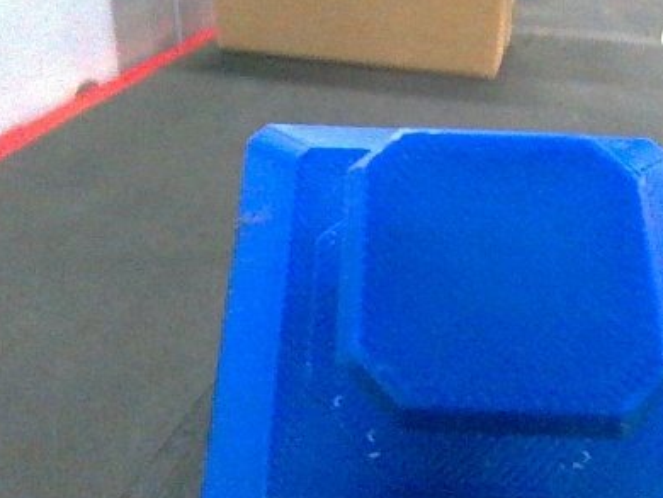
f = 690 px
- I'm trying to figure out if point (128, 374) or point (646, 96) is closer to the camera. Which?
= point (128, 374)
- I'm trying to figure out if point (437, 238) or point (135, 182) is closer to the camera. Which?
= point (437, 238)
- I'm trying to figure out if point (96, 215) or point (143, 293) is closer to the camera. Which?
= point (143, 293)
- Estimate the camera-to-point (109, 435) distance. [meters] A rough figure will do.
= 0.41
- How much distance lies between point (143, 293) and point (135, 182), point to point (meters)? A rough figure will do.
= 0.21
